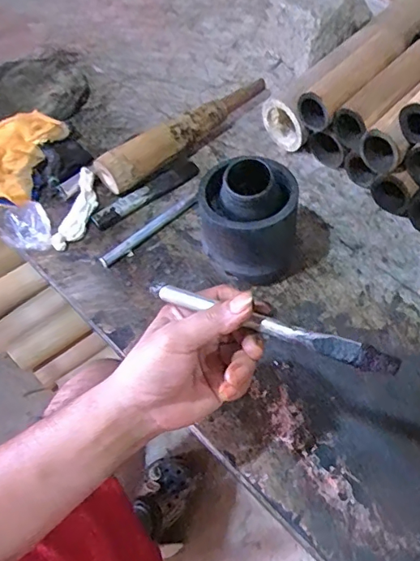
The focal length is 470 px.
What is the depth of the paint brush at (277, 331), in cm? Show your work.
Edge pixels: (152, 293), (400, 367)
True size parallel to the image plane: about 18.7 cm
Apparent size = sqrt((400 - 152)^2 + (367 - 293)^2) = 259 px
Depth = focal length * true size / apparent size = 470 * 18.7 / 259 = 33.9 cm
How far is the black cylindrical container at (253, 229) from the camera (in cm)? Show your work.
Edge pixels: (248, 156), (248, 286)
True size parallel to the image plane: about 14.1 cm
Apparent size = 286 - 156 = 130 px
Depth = focal length * true size / apparent size = 470 * 14.1 / 130 = 51.0 cm
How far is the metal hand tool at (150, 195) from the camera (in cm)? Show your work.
Edge pixels: (95, 225), (195, 164)
True size parallel to the image plane: about 15.2 cm
Apparent size = sqrt((195 - 95)^2 + (225 - 164)^2) = 117 px
Depth = focal length * true size / apparent size = 470 * 15.2 / 117 = 61.1 cm
